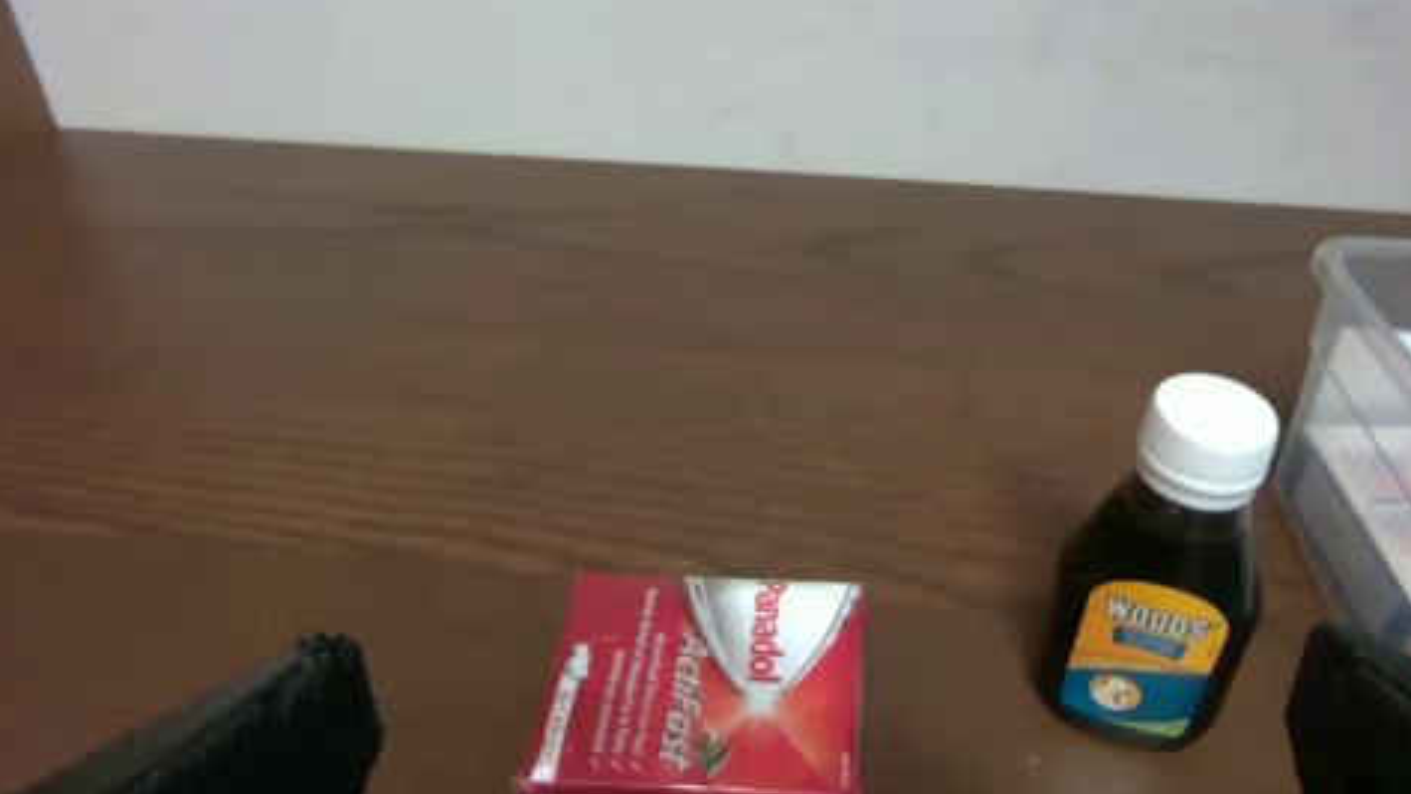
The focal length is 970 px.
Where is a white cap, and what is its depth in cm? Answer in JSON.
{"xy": [1209, 428], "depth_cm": 22.9}
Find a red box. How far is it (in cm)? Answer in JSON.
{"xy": [693, 765], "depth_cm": 23.8}
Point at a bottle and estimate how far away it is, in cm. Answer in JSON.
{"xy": [1155, 577], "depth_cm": 24.5}
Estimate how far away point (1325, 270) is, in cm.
33.2
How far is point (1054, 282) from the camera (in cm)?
51.7
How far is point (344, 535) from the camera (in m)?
0.34
